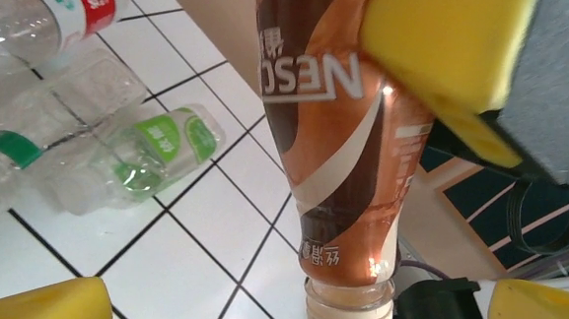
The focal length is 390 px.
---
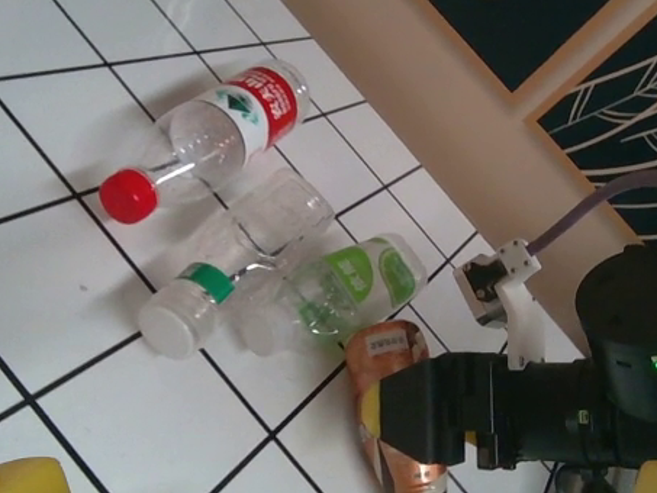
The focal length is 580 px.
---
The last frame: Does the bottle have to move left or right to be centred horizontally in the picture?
right
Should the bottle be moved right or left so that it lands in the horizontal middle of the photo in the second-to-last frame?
right
